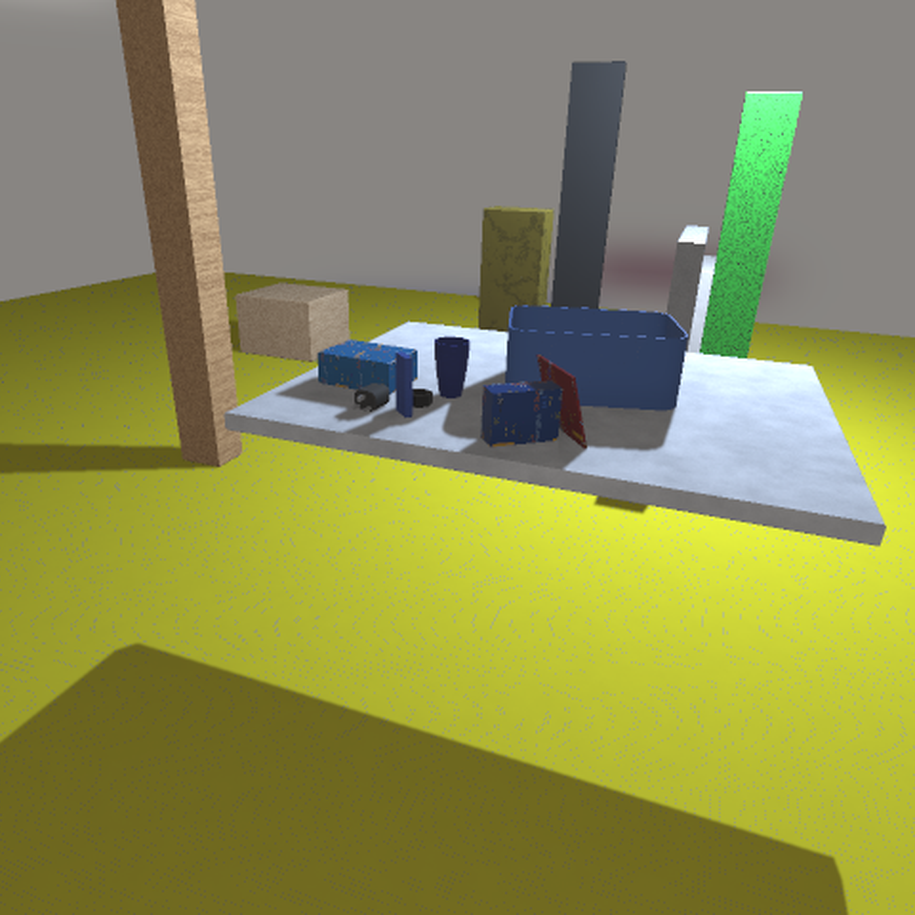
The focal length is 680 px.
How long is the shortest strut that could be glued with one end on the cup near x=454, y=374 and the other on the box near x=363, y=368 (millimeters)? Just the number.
64
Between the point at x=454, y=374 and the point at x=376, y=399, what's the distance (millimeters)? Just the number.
149
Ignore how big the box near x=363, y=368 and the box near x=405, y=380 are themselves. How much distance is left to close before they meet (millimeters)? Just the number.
76
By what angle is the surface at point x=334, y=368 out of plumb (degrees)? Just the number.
0
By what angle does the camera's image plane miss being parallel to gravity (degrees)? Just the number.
24
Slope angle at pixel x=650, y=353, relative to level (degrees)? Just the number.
90
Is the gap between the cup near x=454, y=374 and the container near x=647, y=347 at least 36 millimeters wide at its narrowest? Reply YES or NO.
YES.
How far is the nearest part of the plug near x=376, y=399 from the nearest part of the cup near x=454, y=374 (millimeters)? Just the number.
95
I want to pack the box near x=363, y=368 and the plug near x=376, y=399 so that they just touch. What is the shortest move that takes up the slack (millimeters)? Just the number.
38
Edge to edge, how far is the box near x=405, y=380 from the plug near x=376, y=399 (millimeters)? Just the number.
22
